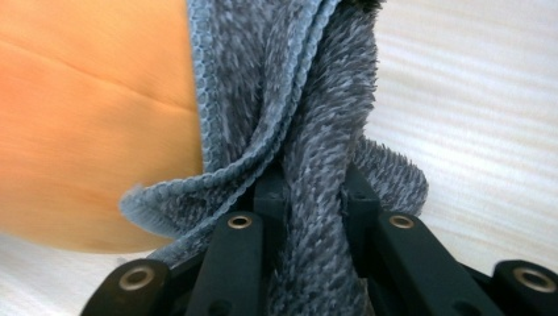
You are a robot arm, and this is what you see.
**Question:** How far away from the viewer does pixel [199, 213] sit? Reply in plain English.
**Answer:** 0.09 metres from the camera.

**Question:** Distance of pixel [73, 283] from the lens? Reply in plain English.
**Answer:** Depth: 0.14 metres.

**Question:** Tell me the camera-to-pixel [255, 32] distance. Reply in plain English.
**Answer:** Looks like 0.09 metres.

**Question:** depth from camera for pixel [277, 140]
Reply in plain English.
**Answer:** Somewhere near 0.09 metres.

